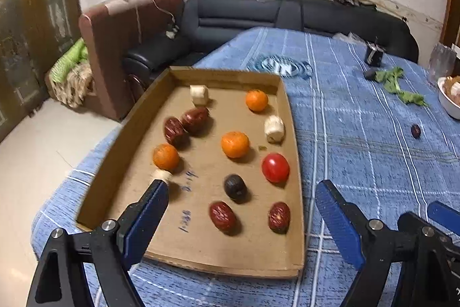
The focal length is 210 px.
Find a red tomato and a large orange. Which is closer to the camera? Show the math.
Red tomato: pixel (275, 167), depth ≈ 20.8 cm
Large orange: pixel (235, 143), depth ≈ 23.1 cm
Depths: 20.8 < 23.1
Closer to the camera: red tomato
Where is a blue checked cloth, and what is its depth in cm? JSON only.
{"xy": [355, 140], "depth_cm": 27.6}
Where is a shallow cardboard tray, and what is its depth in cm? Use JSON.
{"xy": [187, 239], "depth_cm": 16.5}
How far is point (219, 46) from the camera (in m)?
1.434
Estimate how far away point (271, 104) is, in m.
0.338
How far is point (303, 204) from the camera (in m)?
0.202
